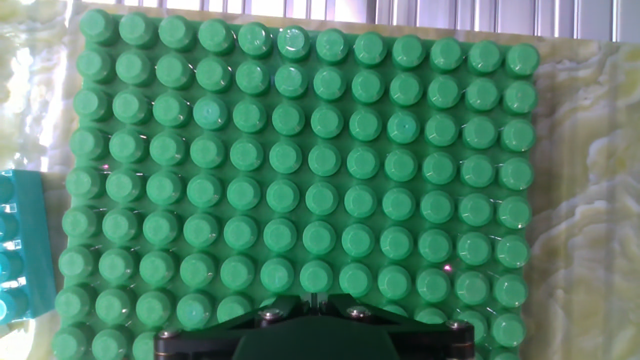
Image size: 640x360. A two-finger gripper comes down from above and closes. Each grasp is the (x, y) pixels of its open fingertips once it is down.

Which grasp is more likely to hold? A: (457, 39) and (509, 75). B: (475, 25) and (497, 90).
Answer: B

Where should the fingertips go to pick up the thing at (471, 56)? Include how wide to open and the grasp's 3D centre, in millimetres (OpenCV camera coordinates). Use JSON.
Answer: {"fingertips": [[464, 36], [501, 81]], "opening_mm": 49, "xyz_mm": [135, -99, 382]}

